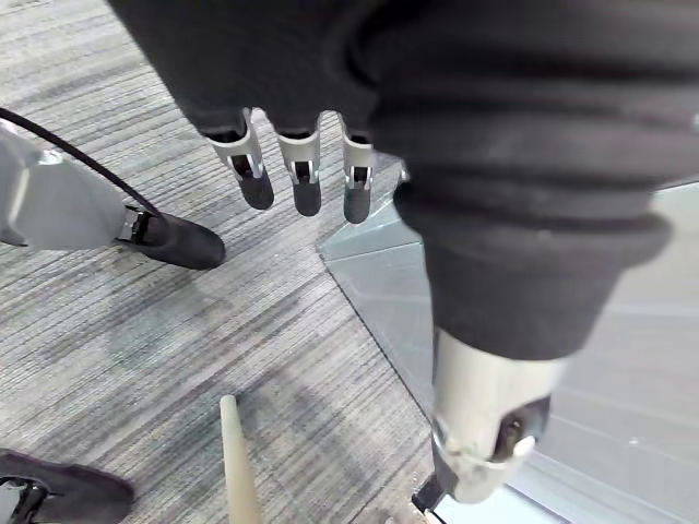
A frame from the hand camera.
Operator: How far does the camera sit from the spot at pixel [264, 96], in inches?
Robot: 2.8
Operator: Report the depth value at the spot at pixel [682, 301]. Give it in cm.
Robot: 15.1
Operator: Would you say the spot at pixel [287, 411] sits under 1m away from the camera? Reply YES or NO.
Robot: YES
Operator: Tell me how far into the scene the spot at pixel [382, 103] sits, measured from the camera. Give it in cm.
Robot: 5.9
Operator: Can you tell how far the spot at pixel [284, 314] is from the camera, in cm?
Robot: 56.4
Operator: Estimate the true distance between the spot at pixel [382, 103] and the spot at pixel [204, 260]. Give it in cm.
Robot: 50.9
